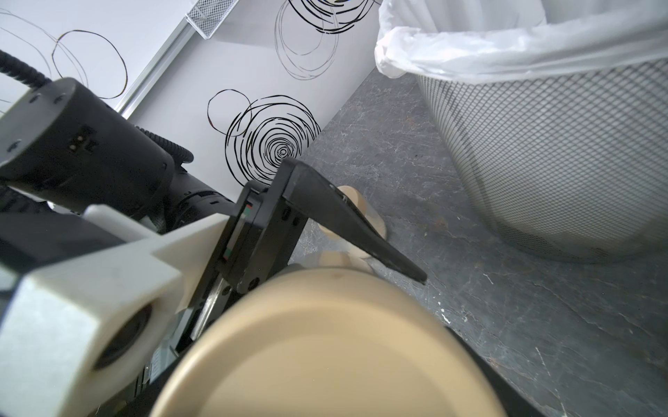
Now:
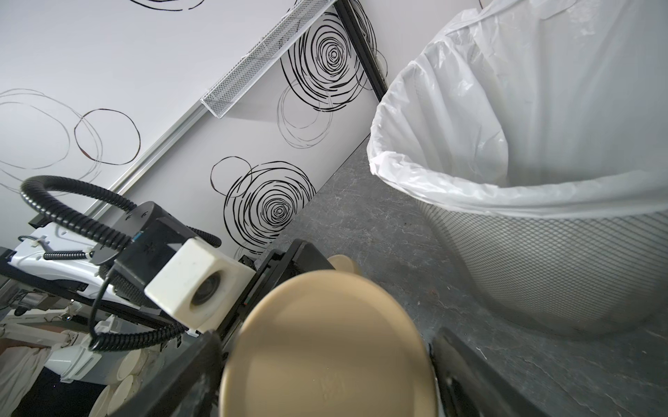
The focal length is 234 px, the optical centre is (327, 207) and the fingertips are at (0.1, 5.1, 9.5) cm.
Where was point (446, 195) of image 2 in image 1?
[473, 58]
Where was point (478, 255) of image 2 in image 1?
[500, 162]
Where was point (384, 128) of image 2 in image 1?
[395, 8]
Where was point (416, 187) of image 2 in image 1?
[433, 59]
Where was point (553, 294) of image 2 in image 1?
[584, 207]
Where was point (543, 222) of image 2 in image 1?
[607, 74]
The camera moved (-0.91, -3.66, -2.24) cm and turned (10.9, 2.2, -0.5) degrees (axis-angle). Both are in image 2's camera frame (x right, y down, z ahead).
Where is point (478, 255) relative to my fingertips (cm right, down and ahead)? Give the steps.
Match in image 1: (500, 162)
Lens distortion: small, but non-square pixels can throw off triangulation
Estimated depth ≈ 21.3 cm
Right of the camera ≈ 13.8 cm
Down from the camera ≈ 4.1 cm
Offset = (right, down, depth) − fingertips = (13.8, 4.1, 21.3) − (0.1, 5.1, 9.5) = (13.7, -1.0, 11.8) cm
Between the fingers? no
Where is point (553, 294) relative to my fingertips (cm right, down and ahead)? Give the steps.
Match in image 1: (584, 207)
Lens distortion: small, but non-square pixels can throw off triangulation
Estimated depth ≈ 20.5 cm
Right of the camera ≈ 19.9 cm
Down from the camera ≈ 7.1 cm
Offset = (right, down, depth) − fingertips = (19.9, 7.1, 20.5) − (0.1, 5.1, 9.5) = (19.8, 2.0, 11.0) cm
Between the fingers? no
